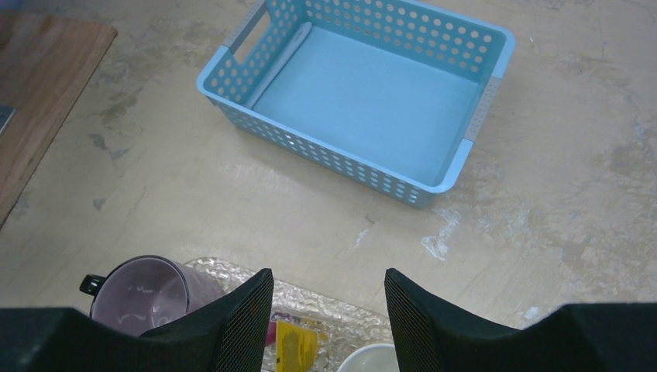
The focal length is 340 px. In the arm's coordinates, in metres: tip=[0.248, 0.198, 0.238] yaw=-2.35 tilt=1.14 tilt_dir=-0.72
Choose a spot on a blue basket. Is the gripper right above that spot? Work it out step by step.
Blue basket: pixel (368, 97)
Where the gripper would land: (356, 307)
Offset right in the picture ≈ 0.026 m
Offset up in the picture ≈ 0.259 m
Picture right, in the arm's axes = (cos(yaw), sin(yaw)) = (cos(-2.35), sin(-2.35)) = (-0.703, -0.711)
Picture up, in the arm's axes = (-sin(yaw), cos(yaw)) = (0.711, -0.703)
Move = offset right × picture right + offset up × picture up = 0.026 × (-0.703, -0.711) + 0.259 × (0.711, -0.703) = (0.166, -0.201) m
Target = tip + move = (0.248, 0.198) + (0.166, -0.201) = (0.414, -0.003) m
Distance to move = √(0.166² + (-0.201)²) = 0.261 m
Lined up (within 0.02 m)? 0.261 ≥ 0.02, so no
